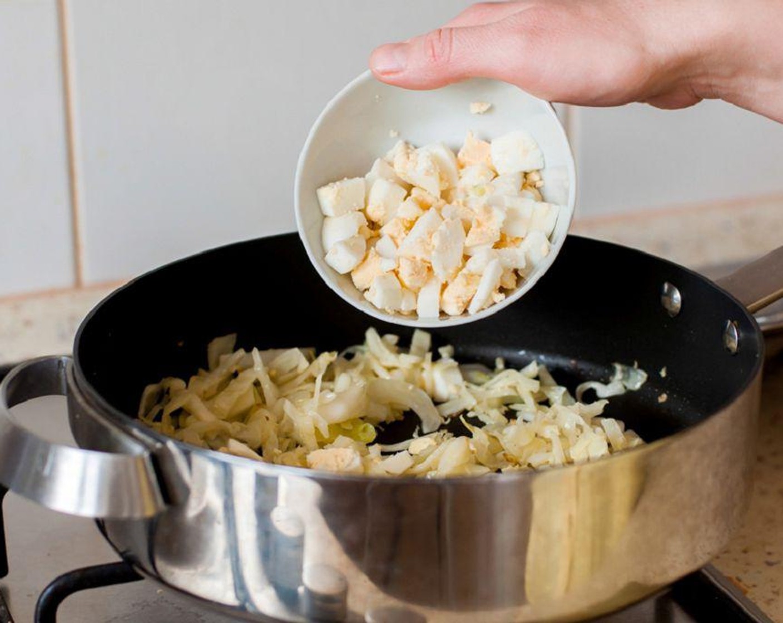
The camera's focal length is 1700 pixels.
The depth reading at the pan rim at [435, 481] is 22.2 inches.
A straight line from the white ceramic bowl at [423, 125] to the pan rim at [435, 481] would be 8.5 inches long.
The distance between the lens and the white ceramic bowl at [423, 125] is 28.8 inches.
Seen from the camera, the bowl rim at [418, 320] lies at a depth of 28.1 inches.
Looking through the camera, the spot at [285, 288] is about 31.6 inches away.
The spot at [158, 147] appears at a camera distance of 32.7 inches.
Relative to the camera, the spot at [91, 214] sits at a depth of 32.7 inches.
